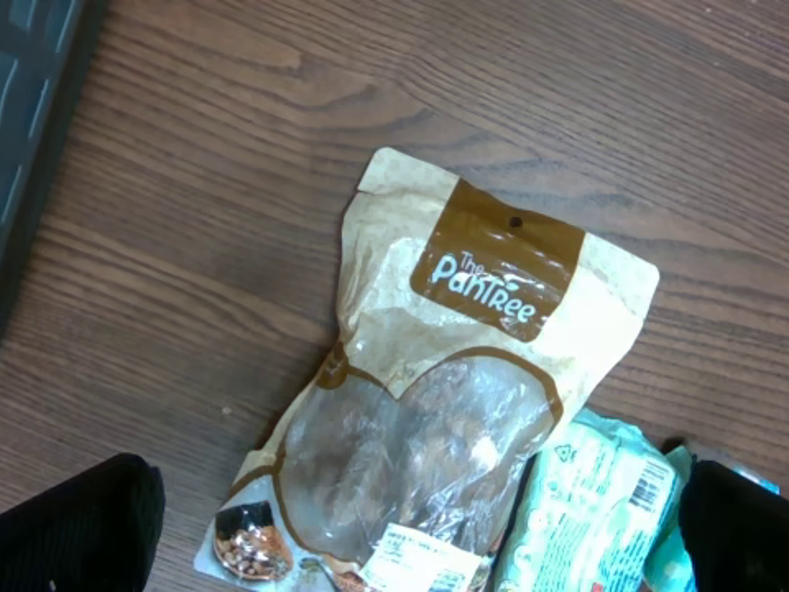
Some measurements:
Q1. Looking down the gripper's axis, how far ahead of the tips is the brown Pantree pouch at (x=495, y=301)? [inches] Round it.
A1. Looks like 6 in.

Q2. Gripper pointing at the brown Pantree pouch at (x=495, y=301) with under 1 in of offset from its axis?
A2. no

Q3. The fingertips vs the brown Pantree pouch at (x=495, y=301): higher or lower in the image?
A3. The fingertips are lower in the image.

